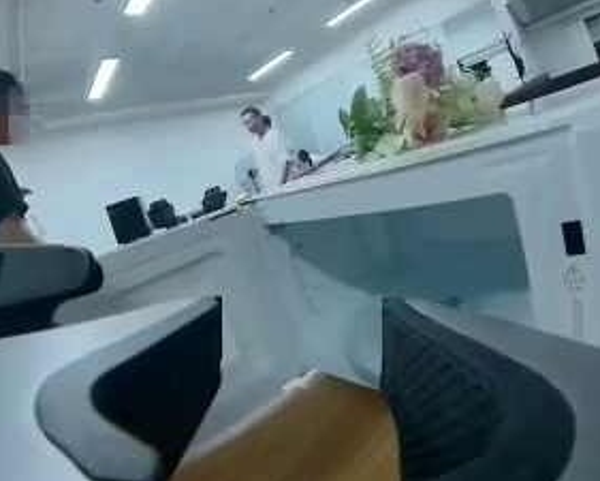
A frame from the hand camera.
Query: So is pixel (464, 214) further from the camera than 0.9 m, would you say?
a) No
b) Yes
Result: a
Query: Is the separation between pixel (238, 161) and the camera under 4 m?
a) No
b) Yes
Result: a
Query: Work out how far pixel (530, 18) is from the camera's viewpoint.
a) 6.56 m
b) 22.77 m
c) 3.52 m
d) 12.22 m
Result: c
Query: Depth check: which is nearer the camera, pixel (449, 28) or pixel (60, 39)?
a) pixel (60, 39)
b) pixel (449, 28)
Result: a
Query: the depth at pixel (77, 86)?
a) 7.46 m
b) 3.86 m
c) 14.42 m
d) 27.88 m
Result: b
Query: Let me know the depth of pixel (229, 1).
a) 4.98 m
b) 3.22 m
Result: b
Query: From pixel (77, 86), how far is pixel (464, 214)?
a) 0.65 m
b) 2.64 m
c) 1.31 m
d) 5.35 m
Result: d
Query: Calculate the distance from pixel (229, 1) to pixel (238, 161).
a) 1.35 m
b) 2.65 m
Result: b
